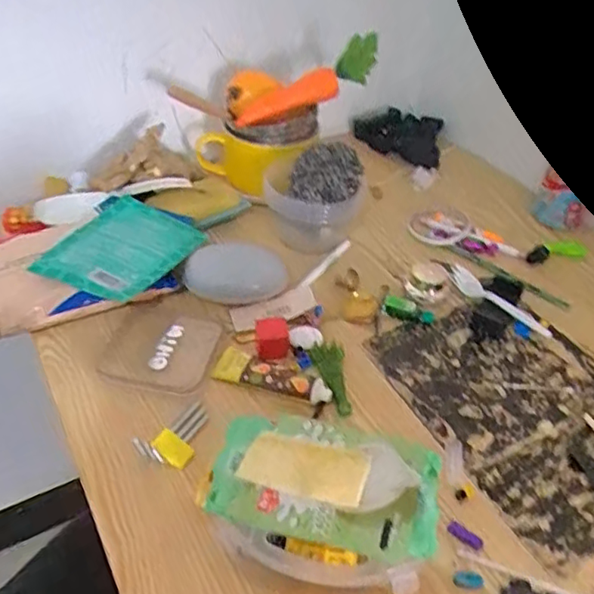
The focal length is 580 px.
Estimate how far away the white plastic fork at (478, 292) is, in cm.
65.8
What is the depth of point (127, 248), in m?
0.664
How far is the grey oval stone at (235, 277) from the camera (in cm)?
68.0
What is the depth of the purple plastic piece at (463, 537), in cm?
44.1
